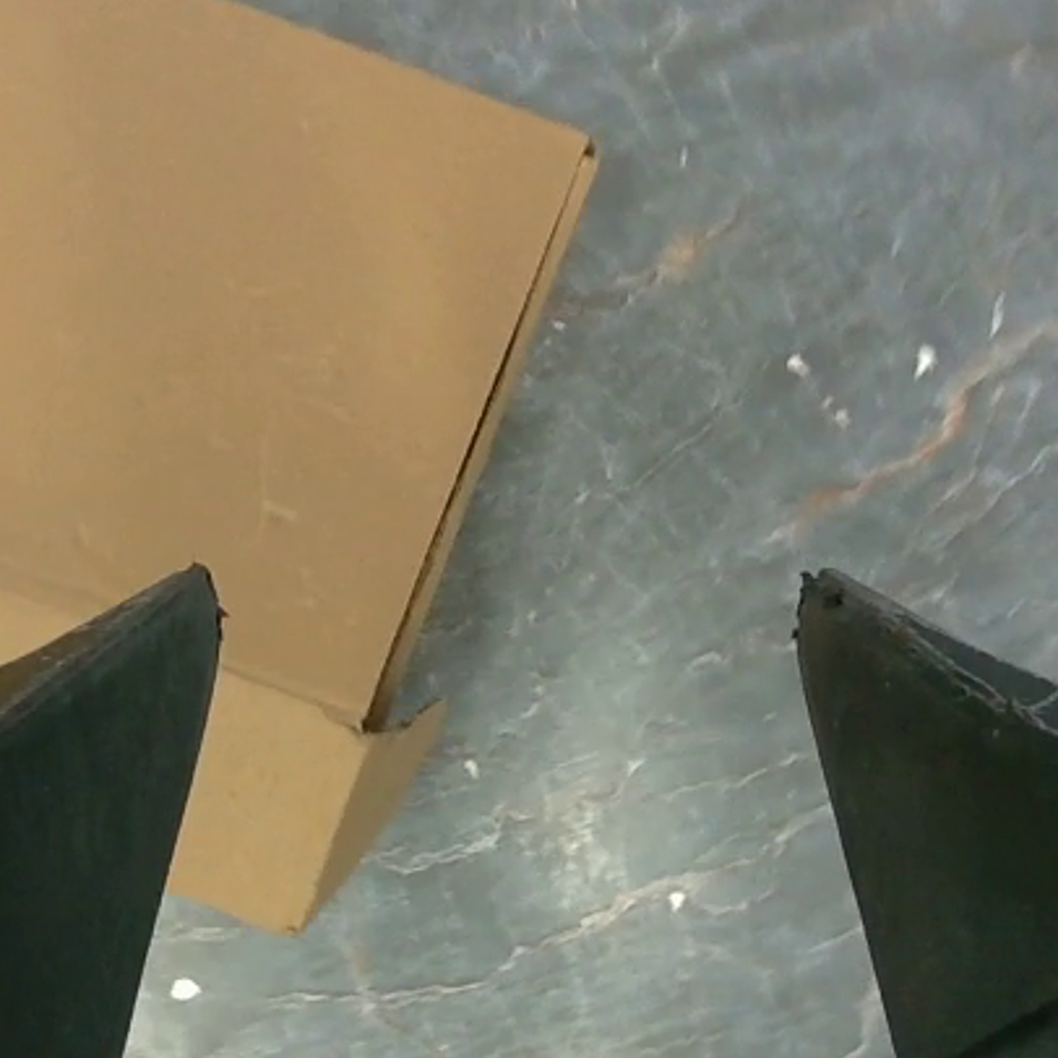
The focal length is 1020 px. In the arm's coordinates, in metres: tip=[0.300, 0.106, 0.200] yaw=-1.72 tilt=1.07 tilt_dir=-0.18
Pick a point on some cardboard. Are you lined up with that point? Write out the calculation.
Cardboard: pixel (95, 282)
Going straight down, the gripper lands at: (472, 638)
Error right in the image ≈ -0.103 m
Error up in the image ≈ 0.091 m
Image right, in the arm's axes = (cos(yaw), sin(yaw)) = (cos(-1.72), sin(-1.72)) = (-0.149, -0.989)
Image up, in the arm's axes = (-sin(yaw), cos(yaw)) = (0.989, -0.149)
Move = error right × image right + error up × image up = -0.103 × (-0.149, -0.989) + 0.091 × (0.989, -0.149) = (0.105, 0.088) m
Goal = tip + move = (0.300, 0.106) + (0.105, 0.088) = (0.405, 0.194) m
Distance to move = √(0.105² + 0.088²) = 0.137 m
Lined up (within 0.02 m)? 0.137 ≥ 0.02, so no
